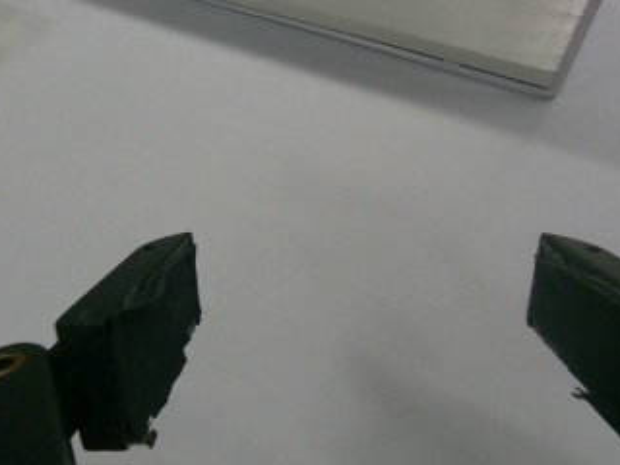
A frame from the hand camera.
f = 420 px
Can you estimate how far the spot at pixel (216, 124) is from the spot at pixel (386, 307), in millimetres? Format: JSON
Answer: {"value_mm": 138}
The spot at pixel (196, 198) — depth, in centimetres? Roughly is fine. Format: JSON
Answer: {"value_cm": 20}
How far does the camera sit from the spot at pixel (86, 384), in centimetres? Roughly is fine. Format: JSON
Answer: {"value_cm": 7}
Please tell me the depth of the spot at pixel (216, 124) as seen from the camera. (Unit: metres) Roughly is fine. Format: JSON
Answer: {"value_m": 0.23}
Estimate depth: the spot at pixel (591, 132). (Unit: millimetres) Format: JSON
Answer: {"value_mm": 209}
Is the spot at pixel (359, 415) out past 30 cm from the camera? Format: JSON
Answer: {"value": false}
